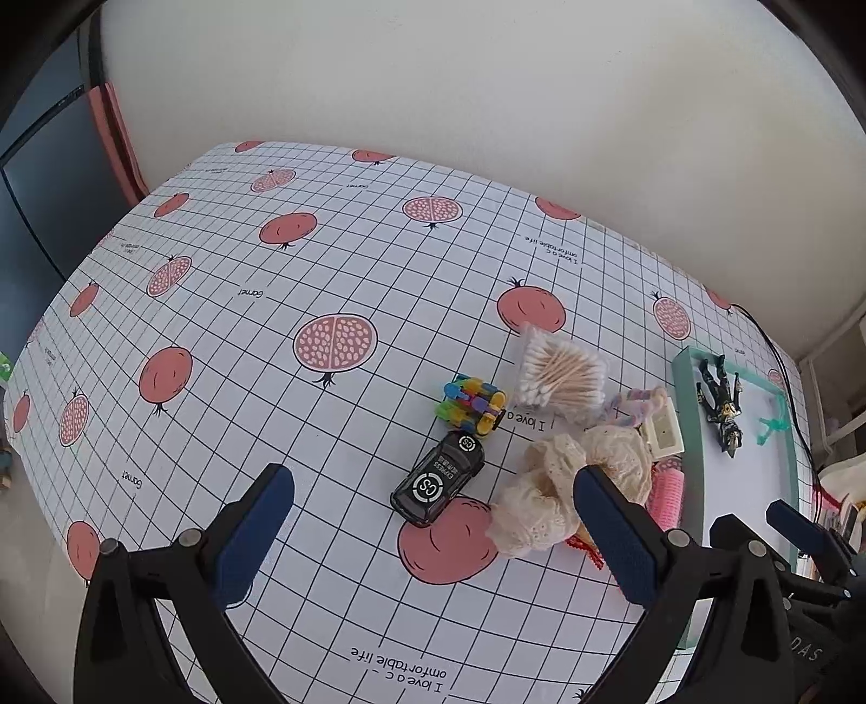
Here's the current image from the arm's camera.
Does the black toy car have a width smaller than 1.4 cm? No.
Is the colourful block toy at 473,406 wider than what fits between fingers that open to 10 cm? No.
Where the colourful block toy at 473,406 currently is, that's where the black toy car at 455,460 should go; what's the move in the camera's left/right, up/down and forward/back directions? 1.2 cm to the right, 3.4 cm up, 0.8 cm forward.
